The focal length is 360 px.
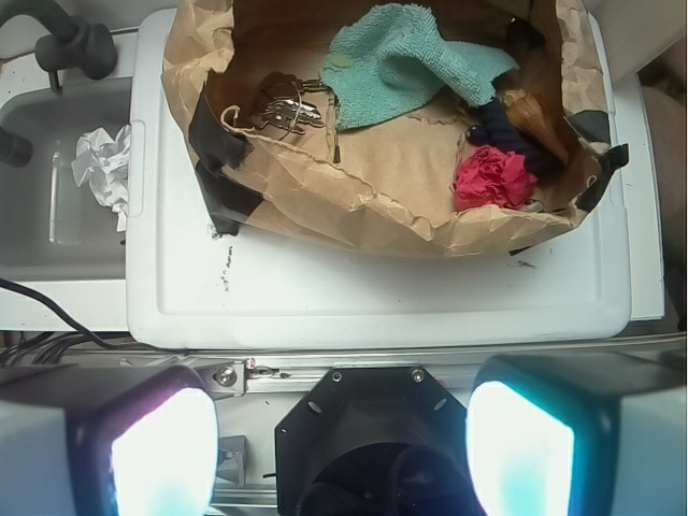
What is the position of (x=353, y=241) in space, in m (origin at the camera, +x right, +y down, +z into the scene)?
(0.014, -0.011, 0.184)

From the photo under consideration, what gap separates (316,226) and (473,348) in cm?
17.0

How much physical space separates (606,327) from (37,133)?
1.766 ft

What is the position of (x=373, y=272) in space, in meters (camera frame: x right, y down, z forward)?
(0.036, 0.007, 0.277)

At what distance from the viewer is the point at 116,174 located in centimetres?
31.3

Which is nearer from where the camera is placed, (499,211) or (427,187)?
(499,211)

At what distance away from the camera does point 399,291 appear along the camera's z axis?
0.276 meters

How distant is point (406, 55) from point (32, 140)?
350mm

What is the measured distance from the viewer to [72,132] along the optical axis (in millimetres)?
319

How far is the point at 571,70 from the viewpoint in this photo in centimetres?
18.0

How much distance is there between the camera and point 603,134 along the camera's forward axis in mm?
171

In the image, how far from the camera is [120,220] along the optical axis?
1.001 feet

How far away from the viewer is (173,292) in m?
0.281

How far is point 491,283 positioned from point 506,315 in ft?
0.091

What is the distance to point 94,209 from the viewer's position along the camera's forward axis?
31.5 centimetres

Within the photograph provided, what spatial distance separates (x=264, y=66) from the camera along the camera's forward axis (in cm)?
28.8

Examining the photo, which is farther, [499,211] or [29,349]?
[29,349]

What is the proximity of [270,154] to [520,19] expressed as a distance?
229mm

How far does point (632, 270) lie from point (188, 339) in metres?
0.366

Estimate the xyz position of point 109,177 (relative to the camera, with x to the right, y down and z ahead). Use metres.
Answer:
(-0.198, -0.078, 0.313)
